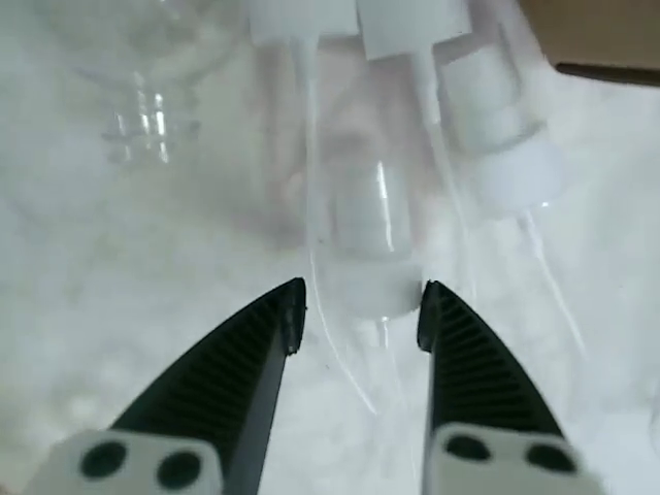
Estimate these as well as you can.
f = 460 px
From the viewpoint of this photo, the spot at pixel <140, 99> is 5 inches away.
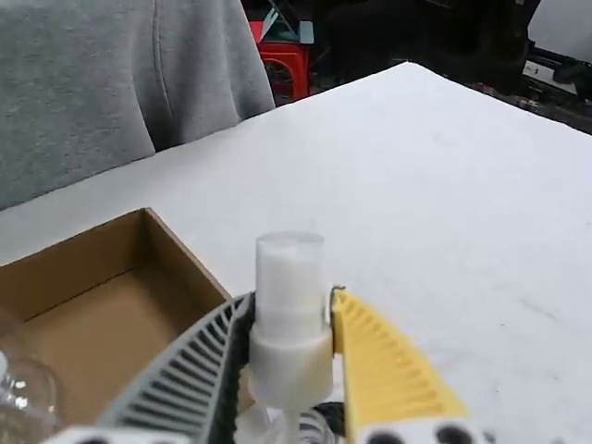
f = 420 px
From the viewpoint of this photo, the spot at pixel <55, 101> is 14 inches away.
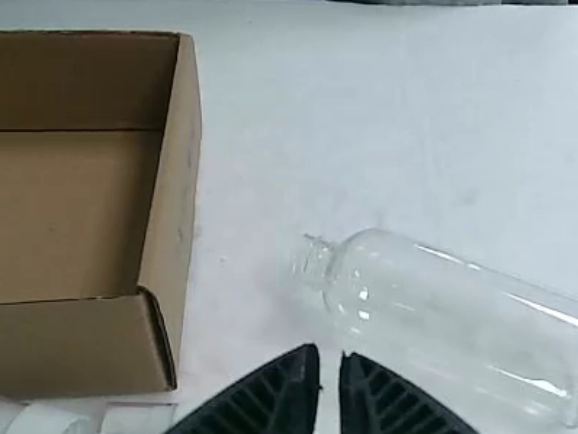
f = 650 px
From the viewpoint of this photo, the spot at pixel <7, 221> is 14 inches away.
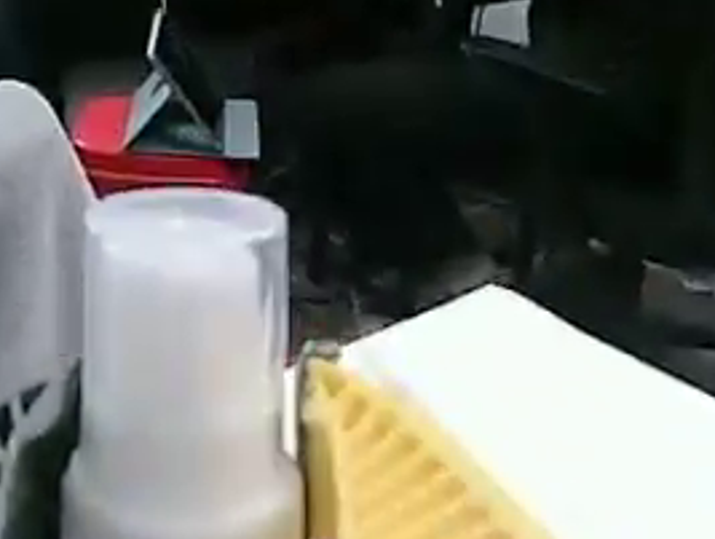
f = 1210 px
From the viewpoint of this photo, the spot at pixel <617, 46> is 64 inches away.
